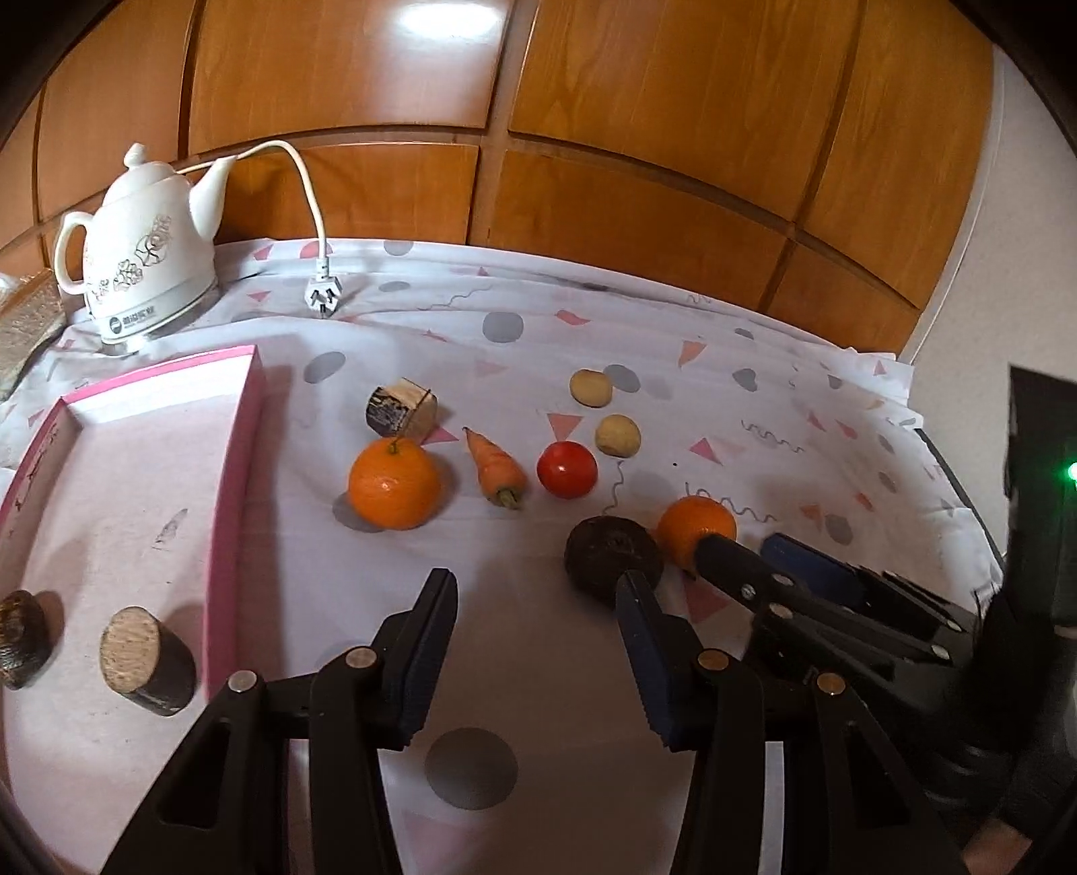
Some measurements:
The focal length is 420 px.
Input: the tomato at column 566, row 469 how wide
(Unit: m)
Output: About 0.031 m.
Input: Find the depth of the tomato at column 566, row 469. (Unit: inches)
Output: About 8.0 in.
